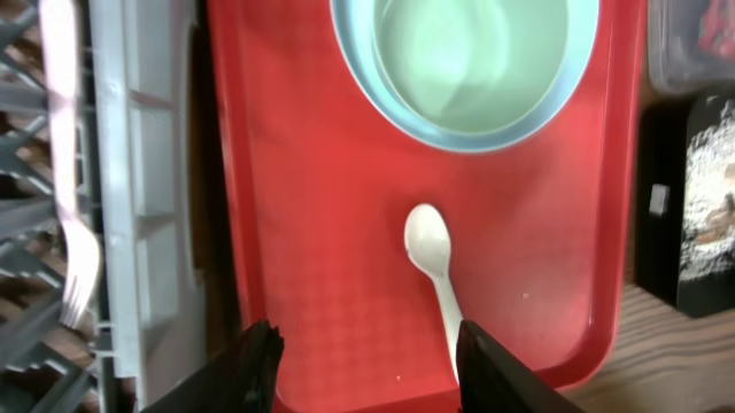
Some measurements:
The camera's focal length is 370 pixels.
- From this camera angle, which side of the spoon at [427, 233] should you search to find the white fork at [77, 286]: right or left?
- left
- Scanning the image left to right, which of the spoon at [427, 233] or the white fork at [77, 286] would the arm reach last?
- the spoon
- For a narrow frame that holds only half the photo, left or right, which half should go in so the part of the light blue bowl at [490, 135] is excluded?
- left
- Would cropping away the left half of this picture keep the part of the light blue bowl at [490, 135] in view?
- yes
